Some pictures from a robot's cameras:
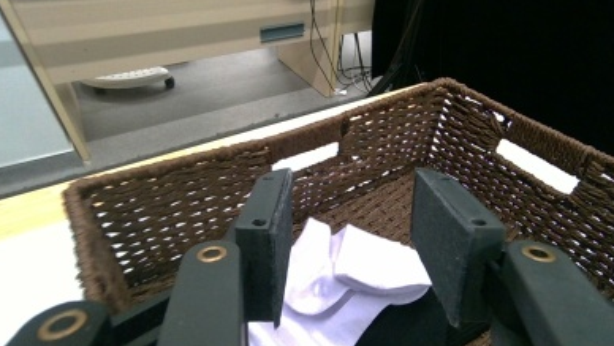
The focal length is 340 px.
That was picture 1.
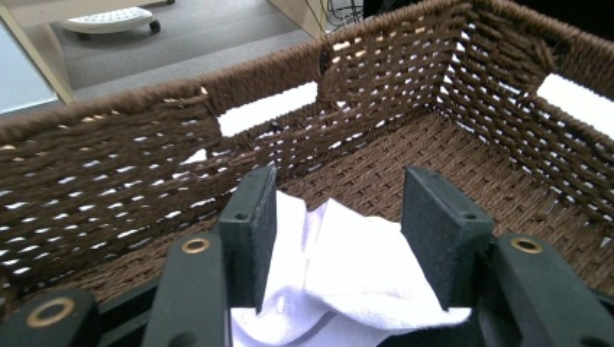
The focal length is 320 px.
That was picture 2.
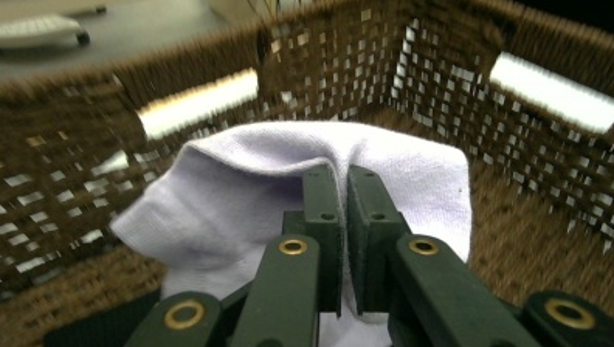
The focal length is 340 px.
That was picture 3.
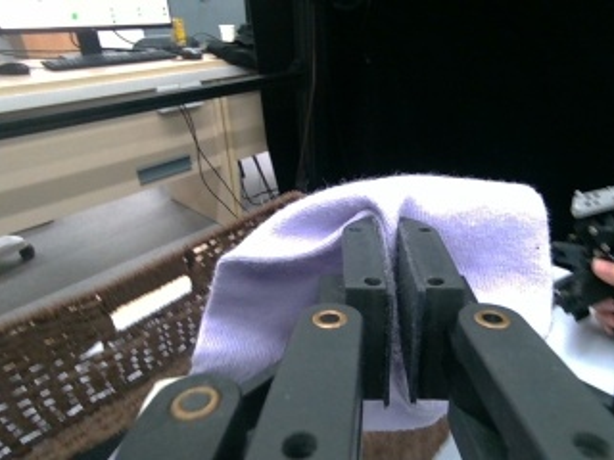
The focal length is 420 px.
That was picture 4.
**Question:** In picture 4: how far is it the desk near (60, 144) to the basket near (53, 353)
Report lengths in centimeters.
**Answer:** approximately 124cm

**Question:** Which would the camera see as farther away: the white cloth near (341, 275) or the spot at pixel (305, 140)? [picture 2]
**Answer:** the spot at pixel (305, 140)

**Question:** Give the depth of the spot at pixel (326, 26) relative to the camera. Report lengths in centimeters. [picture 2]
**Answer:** approximately 163cm

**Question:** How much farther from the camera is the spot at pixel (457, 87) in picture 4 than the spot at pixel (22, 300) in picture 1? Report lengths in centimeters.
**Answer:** 100cm

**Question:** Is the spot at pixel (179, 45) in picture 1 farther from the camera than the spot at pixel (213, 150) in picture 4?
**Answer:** no

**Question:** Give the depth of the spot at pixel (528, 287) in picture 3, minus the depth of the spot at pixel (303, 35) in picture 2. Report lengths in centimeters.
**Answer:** -145cm

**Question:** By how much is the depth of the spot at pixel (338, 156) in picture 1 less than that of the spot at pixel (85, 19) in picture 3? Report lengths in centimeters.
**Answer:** 136cm

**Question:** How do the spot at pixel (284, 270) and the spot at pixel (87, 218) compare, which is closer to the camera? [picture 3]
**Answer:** the spot at pixel (284, 270)

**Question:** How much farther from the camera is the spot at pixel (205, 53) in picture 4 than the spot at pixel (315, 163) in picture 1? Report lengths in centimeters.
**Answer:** 141cm

